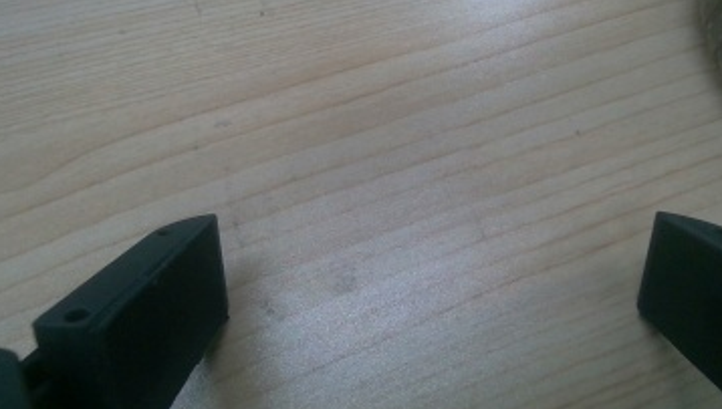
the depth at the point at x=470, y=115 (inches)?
~4.9 in
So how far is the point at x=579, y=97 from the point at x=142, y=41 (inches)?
~5.3 in
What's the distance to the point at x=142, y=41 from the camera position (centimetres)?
~14.1 cm
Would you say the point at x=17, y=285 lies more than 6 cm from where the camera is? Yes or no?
Yes
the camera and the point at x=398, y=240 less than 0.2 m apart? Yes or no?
Yes
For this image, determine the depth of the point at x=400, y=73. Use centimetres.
~13.1 cm
